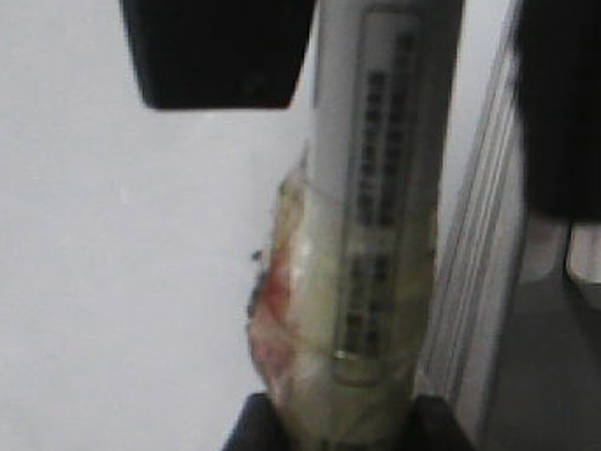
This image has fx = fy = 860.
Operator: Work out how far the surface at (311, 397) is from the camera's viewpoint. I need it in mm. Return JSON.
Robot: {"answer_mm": 91}
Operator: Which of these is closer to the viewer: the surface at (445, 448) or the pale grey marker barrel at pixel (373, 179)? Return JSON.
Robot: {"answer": "pale grey marker barrel at pixel (373, 179)"}
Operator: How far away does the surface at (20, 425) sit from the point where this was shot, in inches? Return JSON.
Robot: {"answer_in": 7.2}
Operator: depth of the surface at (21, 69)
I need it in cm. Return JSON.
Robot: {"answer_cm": 21.6}
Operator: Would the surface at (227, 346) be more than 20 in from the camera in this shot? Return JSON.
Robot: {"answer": false}
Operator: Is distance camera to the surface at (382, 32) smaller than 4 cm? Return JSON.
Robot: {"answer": false}
